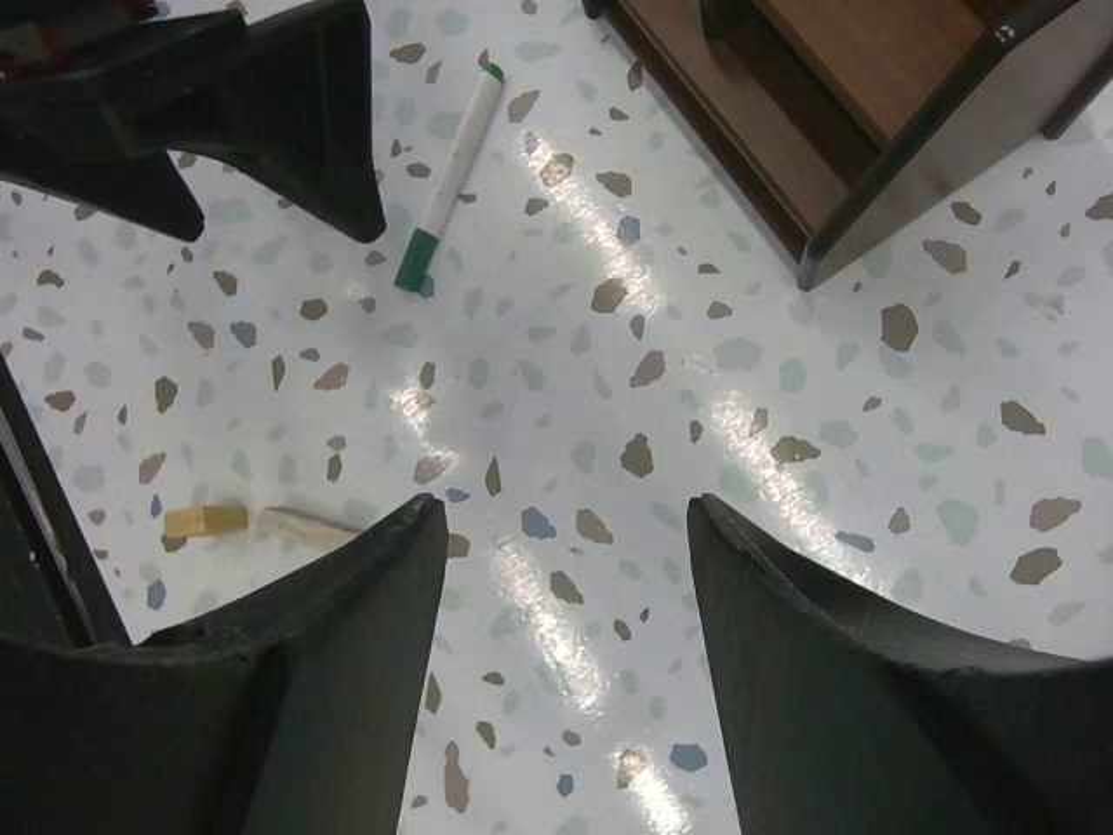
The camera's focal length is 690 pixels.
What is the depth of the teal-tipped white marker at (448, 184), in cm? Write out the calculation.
Real span ≈ 12.6 cm
Endpoints: (404, 289), (498, 67)
Apparent span = √((498 - 404)² + (289 - 67)²) = 241 px
Distance = focal length × real span / apparent span = 690 × 12.6 / 241 = 36.1 cm
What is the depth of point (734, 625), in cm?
11.0
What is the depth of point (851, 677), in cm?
6.4
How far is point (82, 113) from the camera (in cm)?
14.3
